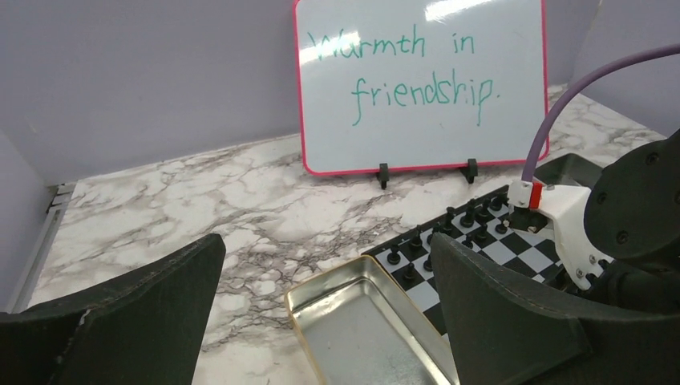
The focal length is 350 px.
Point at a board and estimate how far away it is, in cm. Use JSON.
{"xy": [421, 74], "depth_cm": 57.6}
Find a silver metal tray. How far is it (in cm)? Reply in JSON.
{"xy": [371, 341], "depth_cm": 38.5}
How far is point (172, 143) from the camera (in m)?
0.662
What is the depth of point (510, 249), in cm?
45.7
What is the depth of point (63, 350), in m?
0.062
